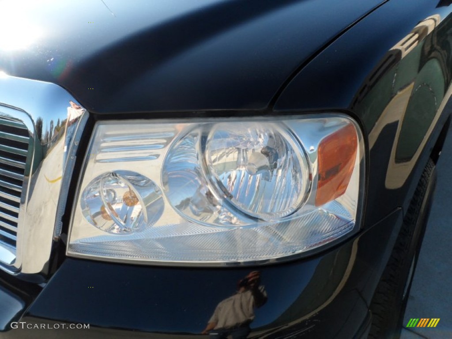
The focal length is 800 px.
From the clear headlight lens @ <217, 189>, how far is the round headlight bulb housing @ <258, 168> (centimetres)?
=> roughly 6.9 centimetres
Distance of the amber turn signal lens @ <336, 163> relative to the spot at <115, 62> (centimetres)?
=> roughly 36.9 centimetres
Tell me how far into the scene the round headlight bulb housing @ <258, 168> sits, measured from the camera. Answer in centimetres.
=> roughly 118.9 centimetres
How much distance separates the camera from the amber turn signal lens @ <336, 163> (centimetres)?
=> roughly 118.3 centimetres
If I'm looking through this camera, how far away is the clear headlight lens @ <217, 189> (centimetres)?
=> roughly 119.3 centimetres
